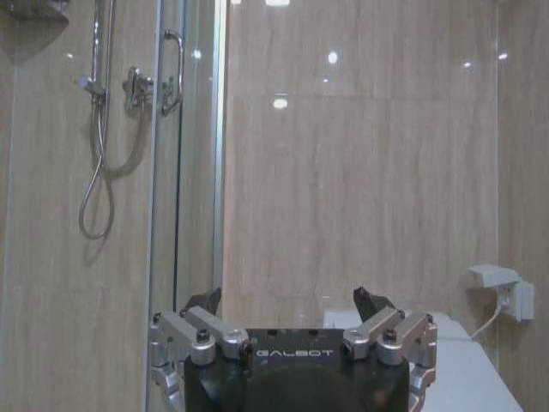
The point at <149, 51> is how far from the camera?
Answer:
around 106.8 centimeters
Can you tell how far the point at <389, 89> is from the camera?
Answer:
around 103.2 centimeters
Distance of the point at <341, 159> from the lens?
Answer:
around 101.2 centimeters
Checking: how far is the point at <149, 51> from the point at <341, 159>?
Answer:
around 79.0 centimeters
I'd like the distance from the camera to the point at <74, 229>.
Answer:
around 106.0 centimeters
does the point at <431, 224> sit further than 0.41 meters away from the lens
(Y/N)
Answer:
Y
